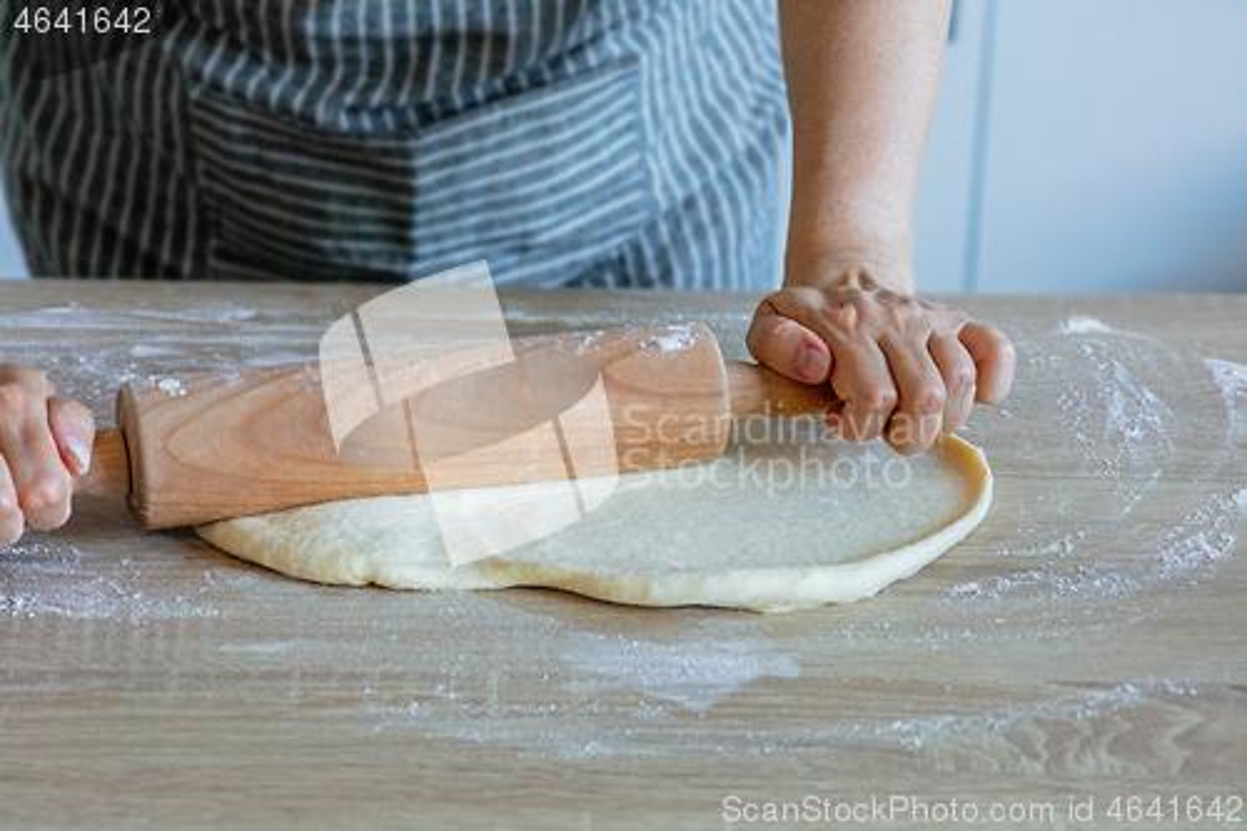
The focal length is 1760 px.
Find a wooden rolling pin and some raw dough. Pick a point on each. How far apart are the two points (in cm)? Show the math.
Wooden rolling pin: at (465, 415), depth: about 67.8 cm
Raw dough: at (669, 535), depth: about 66.8 cm
Offset across the image: about 9.1 cm
Depth offset = 67.8 - 66.8 = 1.0 cm
Distance = sqrt(offset across the image^2 + depth offset^2) = sqrt(9.1^2 + 1.0^2) = 9.2 cm
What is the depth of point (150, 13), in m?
0.838
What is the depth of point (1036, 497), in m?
0.710
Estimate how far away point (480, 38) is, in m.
0.824
